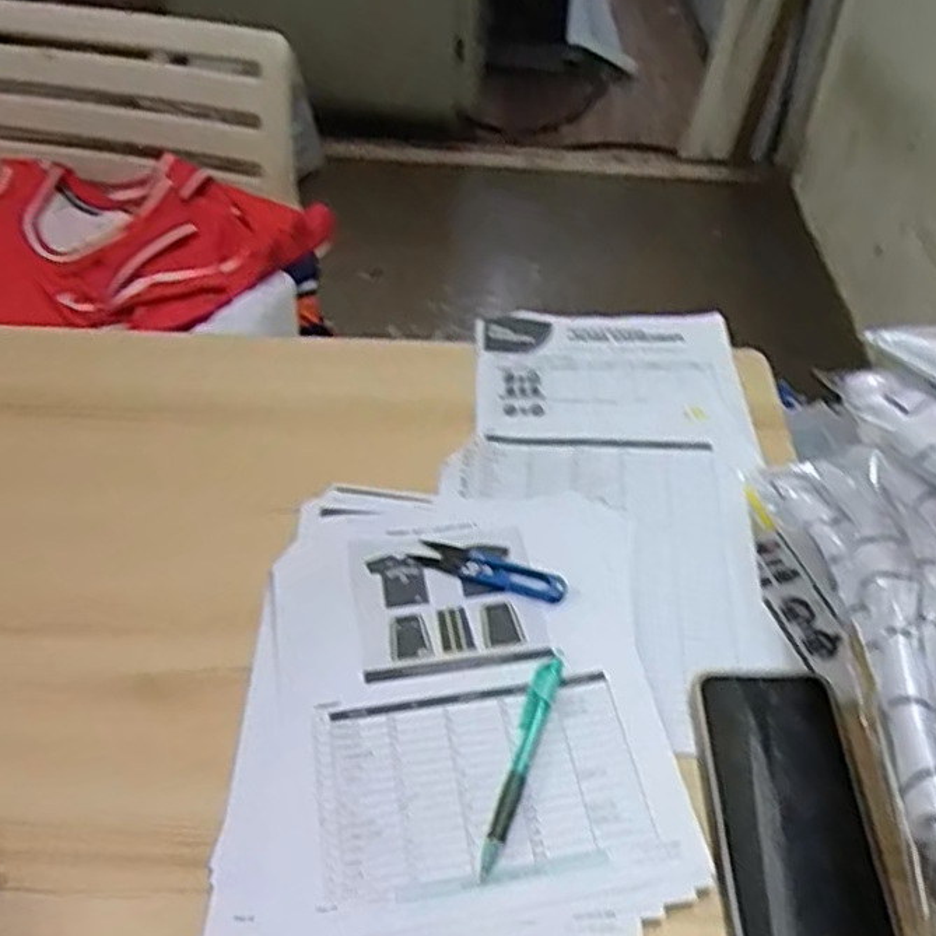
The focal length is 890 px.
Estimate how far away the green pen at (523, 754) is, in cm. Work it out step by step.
Edge pixels: (556, 654), (478, 881)
Physical size parallel to the image plane ≈ 13.5 cm
Size in the image = √((556 − 478)² + (881 − 654)²) = 240 px
Depth = focal length × physical size / size in the image = 890 × 13.5 / 240 = 50.1 cm
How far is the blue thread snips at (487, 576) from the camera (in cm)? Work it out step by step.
Edge pixels: (421, 545), (565, 595)
Physical size parallel to the image plane ≈ 10.1 cm
Size in the image = √((565 − 421)² + (595 − 545)²) = 152 px
Depth = focal length × physical size / size in the image = 890 × 10.1 / 152 = 59.1 cm
